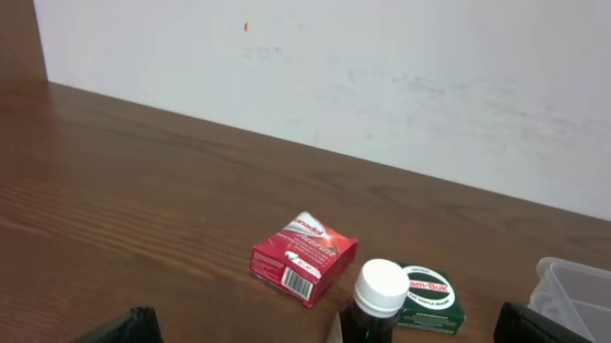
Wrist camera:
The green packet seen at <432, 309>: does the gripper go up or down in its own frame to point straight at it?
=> down
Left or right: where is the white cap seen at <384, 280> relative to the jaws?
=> right
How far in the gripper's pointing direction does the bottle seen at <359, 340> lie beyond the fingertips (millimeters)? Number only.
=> 83
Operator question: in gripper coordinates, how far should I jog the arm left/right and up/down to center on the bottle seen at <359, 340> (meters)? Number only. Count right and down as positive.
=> 0.024, 0.099
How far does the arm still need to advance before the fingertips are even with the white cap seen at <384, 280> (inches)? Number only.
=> 3.6
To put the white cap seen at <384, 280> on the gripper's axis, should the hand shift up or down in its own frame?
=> down
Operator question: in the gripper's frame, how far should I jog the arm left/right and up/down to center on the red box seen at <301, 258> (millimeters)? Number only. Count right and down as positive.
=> -17, 116
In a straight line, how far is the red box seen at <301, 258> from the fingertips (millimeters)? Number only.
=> 224
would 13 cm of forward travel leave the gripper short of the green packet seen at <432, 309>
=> yes
